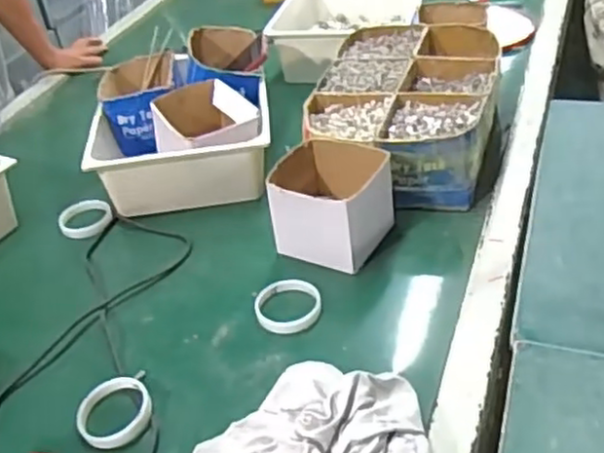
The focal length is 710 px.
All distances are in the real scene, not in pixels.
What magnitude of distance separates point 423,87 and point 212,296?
0.511 metres

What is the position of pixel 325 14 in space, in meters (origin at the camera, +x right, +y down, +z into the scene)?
(0.055, -0.493, 1.645)

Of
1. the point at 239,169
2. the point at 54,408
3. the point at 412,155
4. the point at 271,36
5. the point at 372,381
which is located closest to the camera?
the point at 372,381

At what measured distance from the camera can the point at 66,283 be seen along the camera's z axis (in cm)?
99.2

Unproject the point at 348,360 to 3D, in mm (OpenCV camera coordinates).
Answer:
(54, 156, 829)

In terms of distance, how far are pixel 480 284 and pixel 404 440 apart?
0.286 meters

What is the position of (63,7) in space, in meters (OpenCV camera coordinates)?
(-0.793, -0.730, 2.334)

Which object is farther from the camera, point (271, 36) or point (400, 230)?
point (271, 36)

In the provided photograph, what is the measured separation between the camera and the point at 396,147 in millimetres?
991

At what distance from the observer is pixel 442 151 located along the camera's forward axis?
98.0 cm

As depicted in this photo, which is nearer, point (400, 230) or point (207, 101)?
point (400, 230)

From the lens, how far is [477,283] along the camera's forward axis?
2.947ft

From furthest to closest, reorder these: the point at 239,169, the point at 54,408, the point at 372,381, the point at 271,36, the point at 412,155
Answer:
the point at 271,36, the point at 239,169, the point at 412,155, the point at 54,408, the point at 372,381

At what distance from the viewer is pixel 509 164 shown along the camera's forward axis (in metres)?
1.091

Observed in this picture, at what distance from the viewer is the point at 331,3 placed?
5.403 feet

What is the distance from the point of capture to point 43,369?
87.9 centimetres

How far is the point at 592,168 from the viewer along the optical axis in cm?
108.4

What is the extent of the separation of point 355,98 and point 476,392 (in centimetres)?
53.2

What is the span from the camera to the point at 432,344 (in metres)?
0.834

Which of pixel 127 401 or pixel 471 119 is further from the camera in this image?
pixel 471 119

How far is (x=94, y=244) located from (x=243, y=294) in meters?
0.287

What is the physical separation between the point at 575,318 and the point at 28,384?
0.667 m

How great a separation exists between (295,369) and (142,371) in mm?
208
